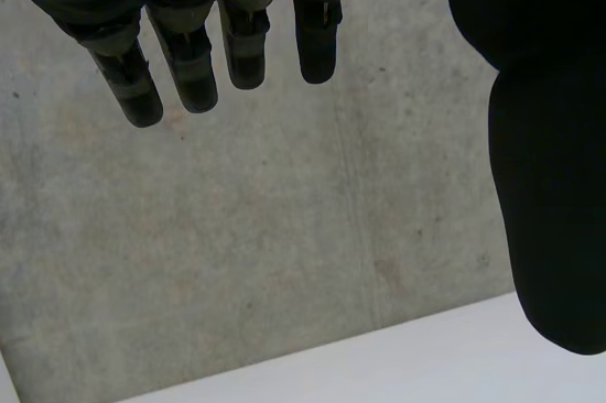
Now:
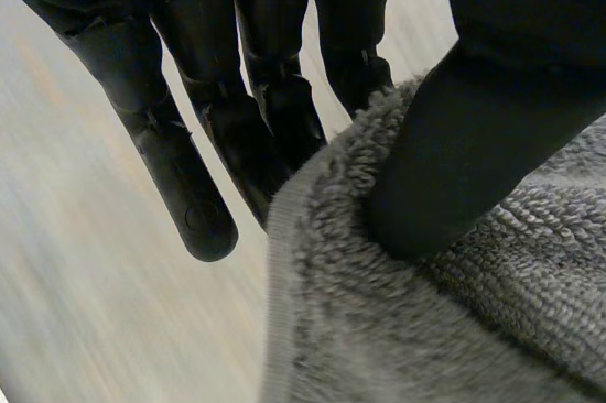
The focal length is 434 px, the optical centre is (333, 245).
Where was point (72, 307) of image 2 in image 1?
[43, 205]
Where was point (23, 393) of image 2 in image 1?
out of view
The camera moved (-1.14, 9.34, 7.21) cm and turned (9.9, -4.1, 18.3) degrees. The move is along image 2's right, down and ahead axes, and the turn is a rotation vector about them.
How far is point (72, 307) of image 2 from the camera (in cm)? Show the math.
In image 1: (43, 205)
Lens distortion: small
Corrected for the turn = (43, 205) rotated by (-9.9, 4.1, -18.3) degrees = (95, 365)
Disparity in y = 365 - 307 = 58 px
Pixels from centre = 365 - 245 = 120 px
Depth = (focal length × move down - pixels from centre × move ahead) / disparity = (434 × 9.34 - 120 × 7.21) / 58 = (4053.56 - 865.2) / 58 = 3188.36 / 58 = 55.0 cm
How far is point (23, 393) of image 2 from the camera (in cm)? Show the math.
In image 1: out of view, so can't triangulate
Estimated depth ≈ 53.5 cm
